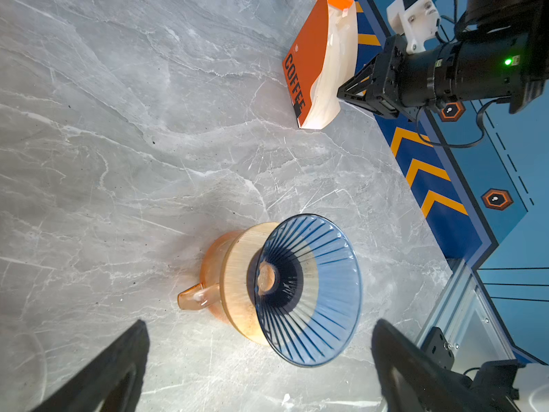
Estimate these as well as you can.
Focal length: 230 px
[request] Please determine how far apart the orange COFFEE card located at x=311, y=65 and the dripper located at x=311, y=295 are.
Options: 123.4 cm | 245.1 cm | 31.3 cm | 62.2 cm
[reply] 31.3 cm
[request] How far is the orange COFFEE card located at x=311, y=65 from me, looking through this camera?
Options: 24.6 cm | 35.4 cm
[reply] 35.4 cm
[request] Depth of the spot at x=183, y=151 from the viewer?
Options: 13.9 cm | 132.6 cm | 62.5 cm | 29.5 cm
[reply] 29.5 cm
[request] How far would I have to move to get from the spot at x=314, y=23 to the spot at x=316, y=44 in a straight line?
Options: 5.9 cm | 3.4 cm | 10.0 cm
[reply] 3.4 cm
[request] What's the depth of the spot at x=314, y=23 in this frame?
Options: 34.8 cm | 17.1 cm
[reply] 34.8 cm
[request] The dripper located at x=311, y=295: less than 49 cm from camera?
Options: Yes | No
[reply] Yes
[request] depth of the spot at x=316, y=44
Options: 19.2 cm | 34.3 cm
[reply] 34.3 cm
[request] camera-to-spot at x=201, y=270 minus camera-to-spot at x=394, y=375?
Options: 72.8 cm | 18.7 cm | 36.9 cm | 9.5 cm
[reply] 18.7 cm
